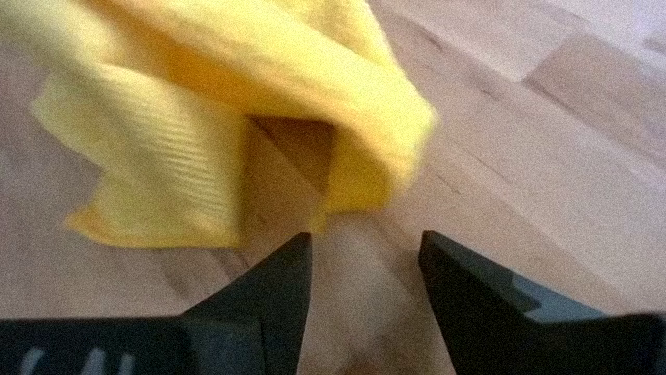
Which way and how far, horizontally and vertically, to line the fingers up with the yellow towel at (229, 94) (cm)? left by 4.6 cm / up by 4.6 cm
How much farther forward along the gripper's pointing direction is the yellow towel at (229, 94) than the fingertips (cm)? approx. 1.6 cm
